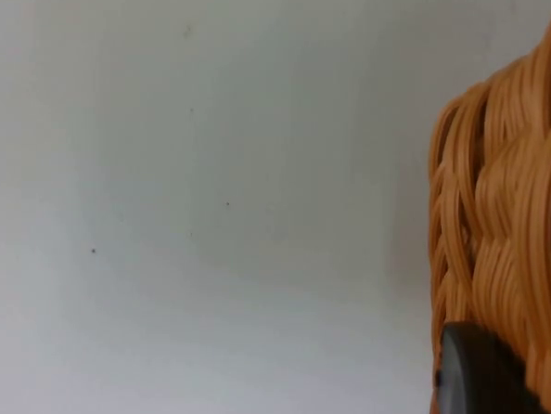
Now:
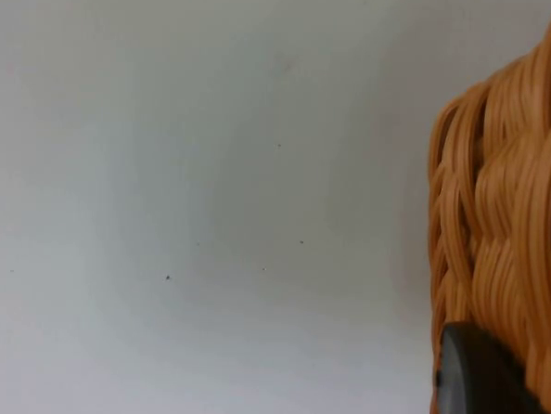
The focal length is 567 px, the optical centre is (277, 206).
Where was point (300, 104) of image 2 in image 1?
[209, 71]
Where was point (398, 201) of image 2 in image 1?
[324, 156]
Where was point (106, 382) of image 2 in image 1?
[50, 357]
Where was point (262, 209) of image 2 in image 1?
[185, 176]
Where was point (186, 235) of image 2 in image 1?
[111, 209]
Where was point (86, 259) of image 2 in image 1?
[13, 241]
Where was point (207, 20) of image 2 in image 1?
out of view
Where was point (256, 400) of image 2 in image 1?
[205, 361]
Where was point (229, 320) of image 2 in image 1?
[167, 287]
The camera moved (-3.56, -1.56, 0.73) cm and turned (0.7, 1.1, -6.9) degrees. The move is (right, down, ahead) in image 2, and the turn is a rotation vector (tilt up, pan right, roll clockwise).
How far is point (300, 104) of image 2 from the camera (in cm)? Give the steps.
Match in image 1: (209, 71)
Lens distortion: small
Corrected for the turn = (209, 71) rotated by (-0.7, -1.1, 6.9) degrees = (214, 70)
Parallax in x = 214 - 300 = -86 px
Pixels from centre = 214 - 277 = -63 px
Depth = (focal length * move right - pixels from centre * move ahead) / parallax = (567 * (-3.56) - (-63) * 0.73) / (-86) = (-2018.52 - (-45.99)) / (-86) = -1972.53 / (-86) = 22.9 cm
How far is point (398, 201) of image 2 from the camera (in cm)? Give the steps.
Match in image 1: (324, 156)
Lens distortion: small
Corrected for the turn = (324, 156) rotated by (-0.7, -1.1, 6.9) degrees = (318, 168)
Parallax in x = 318 - 398 = -80 px
Pixels from centre = 318 - 277 = 41 px
Depth = (focal length * move right - pixels from centre * move ahead) / parallax = (567 * (-3.56) - 41 * 0.73) / (-80) = (-2018.52 - 29.93) / (-80) = -2048.45 / (-80) = 25.6 cm
